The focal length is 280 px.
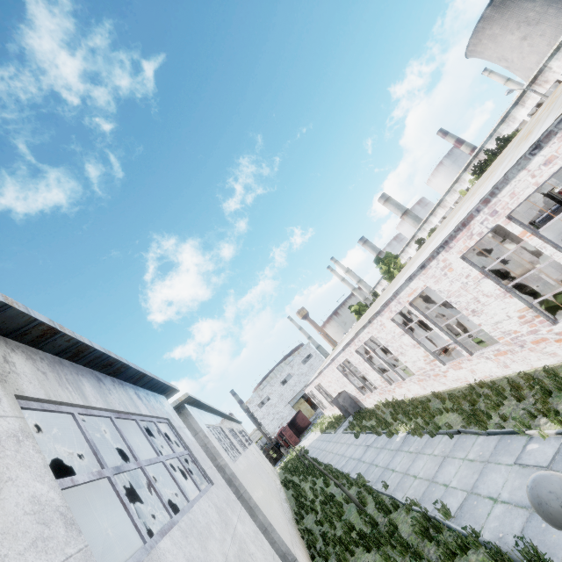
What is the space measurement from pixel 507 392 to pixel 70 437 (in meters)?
13.3

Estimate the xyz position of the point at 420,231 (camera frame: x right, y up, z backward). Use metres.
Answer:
(25.12, 8.96, -50.72)

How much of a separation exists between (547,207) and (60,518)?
41.3 m

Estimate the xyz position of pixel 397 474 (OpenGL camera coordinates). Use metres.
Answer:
(4.78, -7.96, -11.55)

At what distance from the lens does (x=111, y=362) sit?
18.6 ft

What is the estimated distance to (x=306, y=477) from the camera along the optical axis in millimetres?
22594

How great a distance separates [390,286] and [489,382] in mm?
8188

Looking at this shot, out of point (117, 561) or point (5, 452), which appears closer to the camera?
point (5, 452)

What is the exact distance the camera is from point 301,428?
49562 mm

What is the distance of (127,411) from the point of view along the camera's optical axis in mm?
5523

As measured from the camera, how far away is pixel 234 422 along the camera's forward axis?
1283 inches

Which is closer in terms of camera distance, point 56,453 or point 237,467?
point 56,453

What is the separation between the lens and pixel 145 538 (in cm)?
332

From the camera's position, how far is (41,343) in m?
4.09

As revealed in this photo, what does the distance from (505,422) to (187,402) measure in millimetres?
11431

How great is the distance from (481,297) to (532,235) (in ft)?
9.27

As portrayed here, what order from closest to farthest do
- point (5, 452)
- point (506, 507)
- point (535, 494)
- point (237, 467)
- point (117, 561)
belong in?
point (535, 494), point (5, 452), point (506, 507), point (117, 561), point (237, 467)

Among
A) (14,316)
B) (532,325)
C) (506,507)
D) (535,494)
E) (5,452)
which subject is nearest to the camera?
(535,494)

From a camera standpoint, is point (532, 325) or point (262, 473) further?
point (262, 473)

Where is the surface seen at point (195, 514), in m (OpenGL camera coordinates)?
(-1.49, -4.06, -4.89)

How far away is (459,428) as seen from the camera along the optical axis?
33.3ft

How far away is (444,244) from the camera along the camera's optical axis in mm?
9320

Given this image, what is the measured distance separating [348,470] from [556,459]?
12.8m
